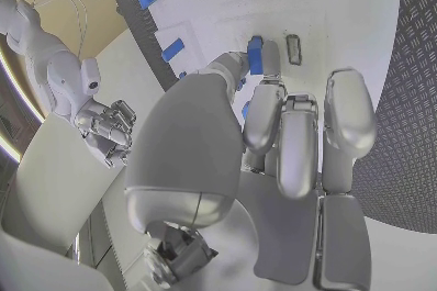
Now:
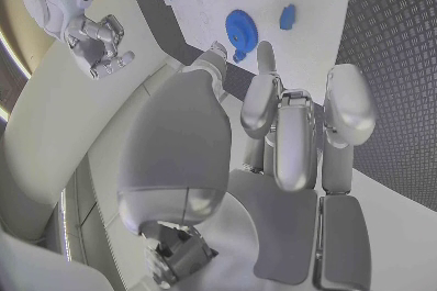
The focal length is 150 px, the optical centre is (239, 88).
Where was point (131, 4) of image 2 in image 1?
[141, 56]
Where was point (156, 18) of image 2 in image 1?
[168, 83]
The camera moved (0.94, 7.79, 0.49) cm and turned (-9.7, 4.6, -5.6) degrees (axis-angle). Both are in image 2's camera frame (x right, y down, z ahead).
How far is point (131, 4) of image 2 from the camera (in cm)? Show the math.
Same point in image 1: (141, 56)
Lens distortion: too large to triangulate
Depth by eye ≈ 108.0 cm
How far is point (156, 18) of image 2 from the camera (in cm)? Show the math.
Same point in image 1: (168, 83)
Lens distortion: too large to triangulate
Depth by eye ≈ 46.4 cm
